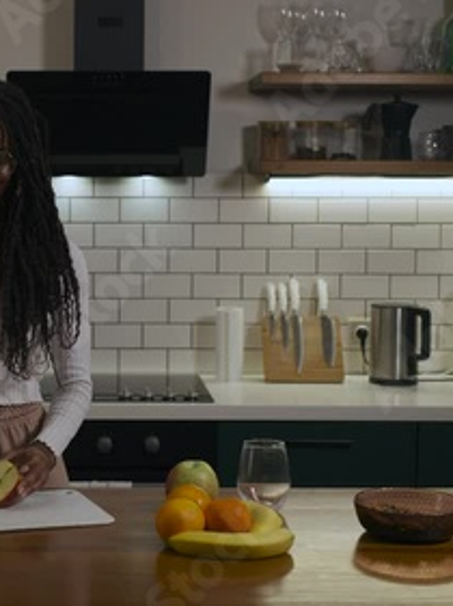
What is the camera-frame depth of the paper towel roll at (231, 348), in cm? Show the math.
Edge pixels: (229, 306), (229, 381)
Physical span across the view: about 24.6 cm
Apparent span = 381 - 306 = 75 px
Focal length: about 1260 px
Depth = focal length * physical span / apparent span = 1260 * 24.6 / 75 = 413.3 cm
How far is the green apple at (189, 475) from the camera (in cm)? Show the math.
Edge pixels: (165, 481), (219, 483)
Physical span across the view: about 9.0 cm
Apparent span = sqrt((219 - 165)^2 + (483 - 481)^2) = 54 px
Depth = focal length * physical span / apparent span = 1260 * 9.0 / 54 = 210.0 cm
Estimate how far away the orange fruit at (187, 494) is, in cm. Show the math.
Edge pixels: (171, 489), (210, 502)
Physical span across the view: about 6.5 cm
Apparent span = sqrt((210 - 171)^2 + (502 - 489)^2) = 41 px
Depth = focal length * physical span / apparent span = 1260 * 6.5 / 41 = 199.8 cm
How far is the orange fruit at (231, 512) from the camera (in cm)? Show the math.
Edge pixels: (204, 514), (252, 514)
Physical span across the view: about 7.3 cm
Apparent span = 252 - 204 = 48 px
Depth = focal length * physical span / apparent span = 1260 * 7.3 / 48 = 191.6 cm
